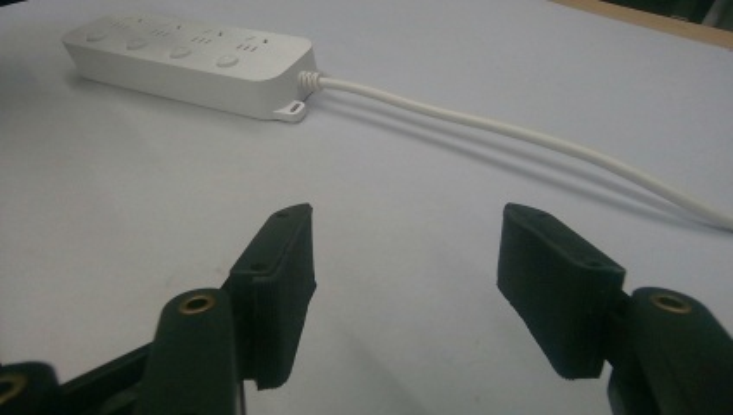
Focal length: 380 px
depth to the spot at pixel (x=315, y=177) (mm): 221
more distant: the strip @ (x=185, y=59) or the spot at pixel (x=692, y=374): strip @ (x=185, y=59)
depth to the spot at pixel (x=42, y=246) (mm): 192
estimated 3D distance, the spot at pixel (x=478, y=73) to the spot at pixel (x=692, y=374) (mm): 280
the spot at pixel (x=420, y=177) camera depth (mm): 218
